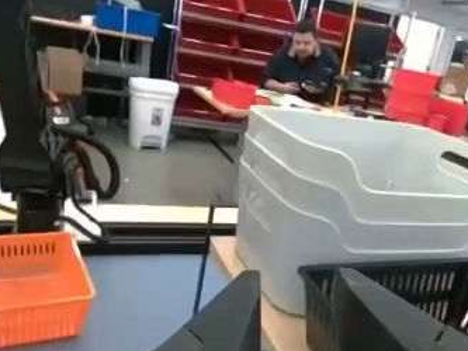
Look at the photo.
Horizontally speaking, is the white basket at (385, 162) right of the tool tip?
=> yes
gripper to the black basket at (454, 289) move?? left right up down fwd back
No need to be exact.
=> right by 0.14 m; down by 0.12 m; forward by 0.20 m
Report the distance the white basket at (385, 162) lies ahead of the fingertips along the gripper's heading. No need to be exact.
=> around 0.33 m
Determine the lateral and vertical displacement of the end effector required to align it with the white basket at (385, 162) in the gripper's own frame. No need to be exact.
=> right by 0.12 m; down by 0.06 m
